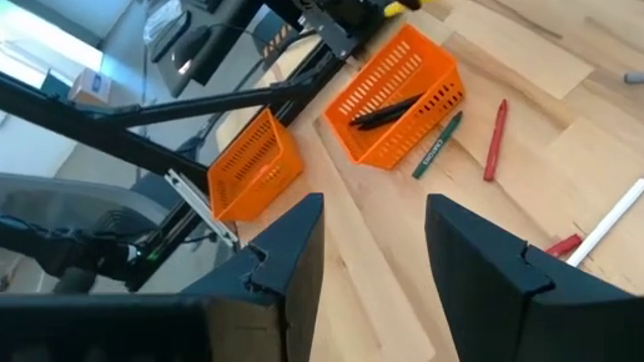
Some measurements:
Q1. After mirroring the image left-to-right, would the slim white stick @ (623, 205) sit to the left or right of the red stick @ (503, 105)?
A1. left

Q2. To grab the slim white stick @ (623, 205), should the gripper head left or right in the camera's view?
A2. right

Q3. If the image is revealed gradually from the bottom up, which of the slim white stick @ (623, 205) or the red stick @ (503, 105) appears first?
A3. the slim white stick

